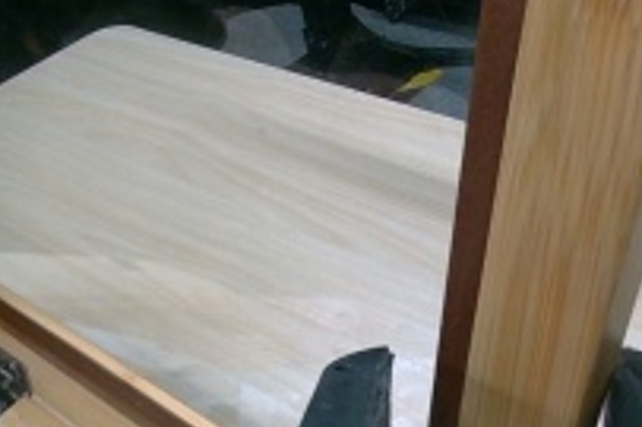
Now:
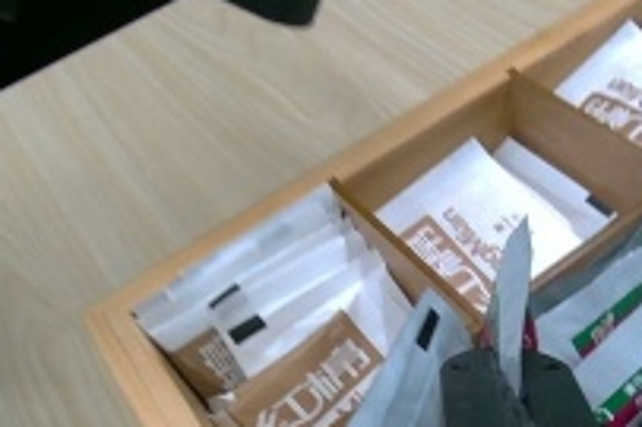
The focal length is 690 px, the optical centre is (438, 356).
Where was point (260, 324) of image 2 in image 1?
out of view
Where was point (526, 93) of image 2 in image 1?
out of view
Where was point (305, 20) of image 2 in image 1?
moved
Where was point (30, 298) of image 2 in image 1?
out of view
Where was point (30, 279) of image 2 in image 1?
out of view
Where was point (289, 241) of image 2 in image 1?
out of view
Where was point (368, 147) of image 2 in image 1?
out of view
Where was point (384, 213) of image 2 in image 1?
out of view
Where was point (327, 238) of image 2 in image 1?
out of view
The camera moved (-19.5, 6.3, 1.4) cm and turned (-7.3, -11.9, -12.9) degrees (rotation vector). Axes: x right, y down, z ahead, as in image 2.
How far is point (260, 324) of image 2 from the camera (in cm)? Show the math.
Same point in image 1: out of view, so can't triangulate
Estimated depth ≈ 19.5 cm
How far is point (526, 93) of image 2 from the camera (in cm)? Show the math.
Same point in image 1: out of view, so can't triangulate
Estimated depth ≈ 21.9 cm
